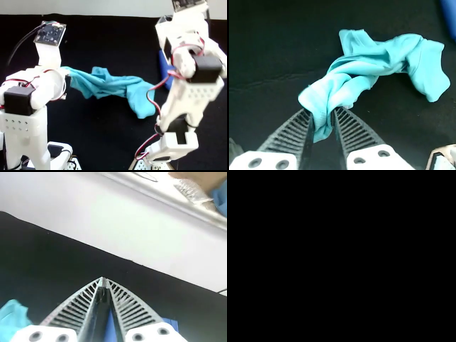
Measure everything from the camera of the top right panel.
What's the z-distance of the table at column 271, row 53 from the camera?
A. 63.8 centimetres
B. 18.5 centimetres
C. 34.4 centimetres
C.
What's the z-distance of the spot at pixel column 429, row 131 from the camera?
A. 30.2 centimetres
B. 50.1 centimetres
A.
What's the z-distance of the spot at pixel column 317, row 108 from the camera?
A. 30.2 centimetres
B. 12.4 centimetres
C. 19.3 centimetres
B.
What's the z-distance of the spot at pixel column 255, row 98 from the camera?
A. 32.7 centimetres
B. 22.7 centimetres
A.
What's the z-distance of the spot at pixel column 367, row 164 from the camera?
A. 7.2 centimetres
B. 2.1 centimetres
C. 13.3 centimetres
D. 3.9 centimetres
A.
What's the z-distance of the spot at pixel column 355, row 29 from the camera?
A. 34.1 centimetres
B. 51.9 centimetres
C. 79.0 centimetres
A.
